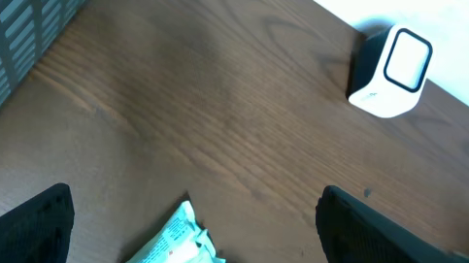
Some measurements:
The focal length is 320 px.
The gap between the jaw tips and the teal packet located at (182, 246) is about 10.6 inches.
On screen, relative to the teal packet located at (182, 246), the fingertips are higher.
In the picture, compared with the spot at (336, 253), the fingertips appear higher.
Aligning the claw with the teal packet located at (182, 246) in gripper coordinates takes 0.4 inches left and 8.7 inches down.
